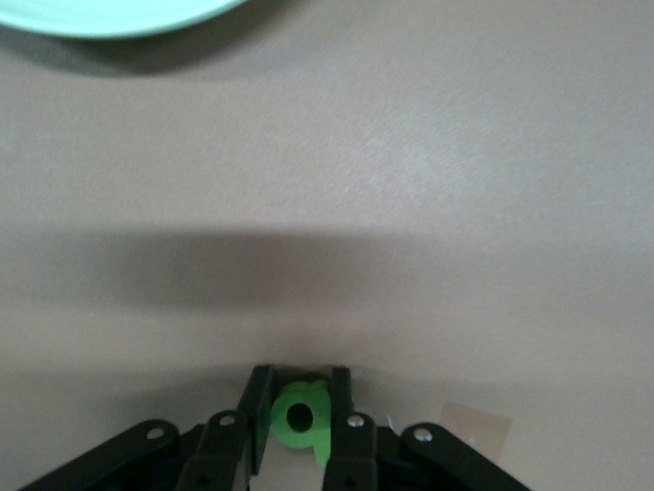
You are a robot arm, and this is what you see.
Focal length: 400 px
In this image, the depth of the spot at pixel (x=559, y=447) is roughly 17 cm.
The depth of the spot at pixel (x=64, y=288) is 16 cm.
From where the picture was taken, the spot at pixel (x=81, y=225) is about 16 cm away.
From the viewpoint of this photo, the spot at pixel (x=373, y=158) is 16 cm away.
